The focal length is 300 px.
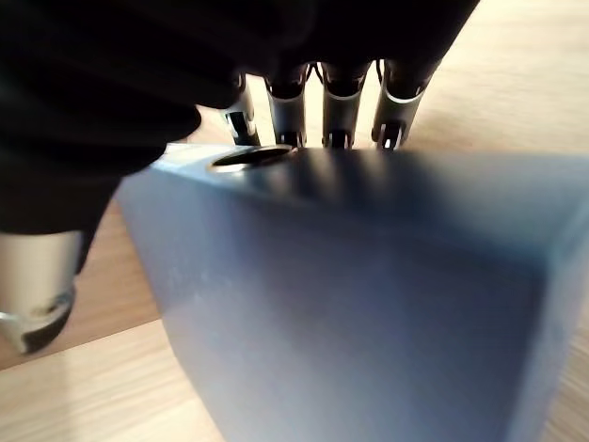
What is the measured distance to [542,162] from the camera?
0.255 ft

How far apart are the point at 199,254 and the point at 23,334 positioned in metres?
0.069

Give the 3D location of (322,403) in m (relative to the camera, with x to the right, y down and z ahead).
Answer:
(0.008, 0.051, 0.081)

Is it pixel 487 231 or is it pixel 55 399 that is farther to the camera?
pixel 55 399

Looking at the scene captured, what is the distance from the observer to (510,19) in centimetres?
14.2

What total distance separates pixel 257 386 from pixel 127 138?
98 millimetres

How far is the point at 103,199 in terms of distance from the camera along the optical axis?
0.069 metres

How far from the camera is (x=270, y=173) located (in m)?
0.084

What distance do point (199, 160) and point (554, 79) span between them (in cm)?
14.7

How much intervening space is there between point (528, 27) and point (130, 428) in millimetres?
400

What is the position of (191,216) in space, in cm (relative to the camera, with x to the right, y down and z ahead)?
(-3.9, -0.2, 11.1)

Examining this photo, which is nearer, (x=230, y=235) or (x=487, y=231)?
(x=487, y=231)

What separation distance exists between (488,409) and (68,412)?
0.387 meters

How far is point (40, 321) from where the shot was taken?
0.330 ft

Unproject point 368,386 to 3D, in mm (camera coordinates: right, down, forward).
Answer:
(16, 36, 64)

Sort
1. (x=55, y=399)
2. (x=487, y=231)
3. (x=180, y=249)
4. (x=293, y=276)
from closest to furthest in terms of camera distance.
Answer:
(x=487, y=231)
(x=293, y=276)
(x=180, y=249)
(x=55, y=399)

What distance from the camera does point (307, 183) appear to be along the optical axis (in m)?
0.072

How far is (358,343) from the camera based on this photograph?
62mm

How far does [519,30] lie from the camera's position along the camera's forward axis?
139 mm

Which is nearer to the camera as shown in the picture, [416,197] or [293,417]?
[416,197]

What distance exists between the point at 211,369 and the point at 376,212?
0.453 ft

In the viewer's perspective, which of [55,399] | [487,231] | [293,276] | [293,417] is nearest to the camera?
[487,231]

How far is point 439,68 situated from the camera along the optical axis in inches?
6.67
